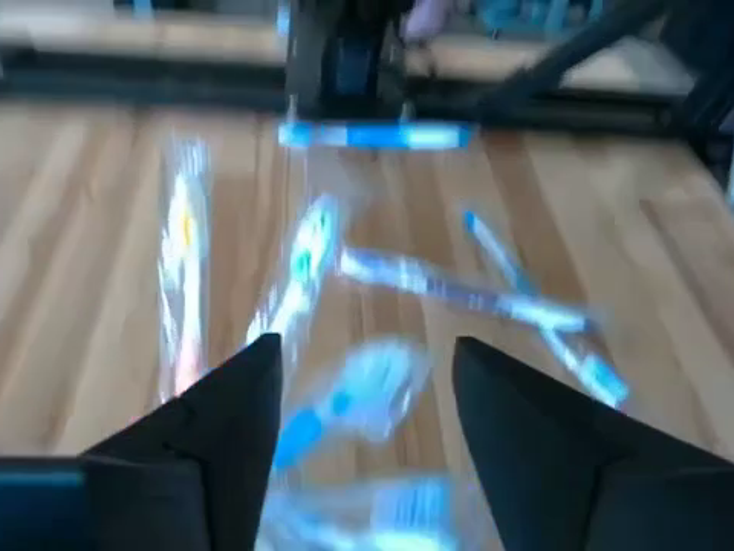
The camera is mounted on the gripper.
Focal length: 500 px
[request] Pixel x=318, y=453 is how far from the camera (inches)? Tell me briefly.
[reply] From the viewpoint of this photo, pixel x=318, y=453 is 11.3 in away.
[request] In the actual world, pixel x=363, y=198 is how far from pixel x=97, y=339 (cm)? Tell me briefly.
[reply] From pixel x=363, y=198 to pixel x=97, y=339 it is 23.4 cm.
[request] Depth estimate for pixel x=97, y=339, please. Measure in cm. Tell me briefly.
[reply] Relative to the camera, pixel x=97, y=339 sits at a depth of 30.7 cm.
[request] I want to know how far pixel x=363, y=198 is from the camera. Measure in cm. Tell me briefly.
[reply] Pixel x=363, y=198 lies at roughly 42.5 cm from the camera.
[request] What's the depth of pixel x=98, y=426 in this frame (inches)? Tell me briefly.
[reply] From the viewpoint of this photo, pixel x=98, y=426 is 10.8 in away.
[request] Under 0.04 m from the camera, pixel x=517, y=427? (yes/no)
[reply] No
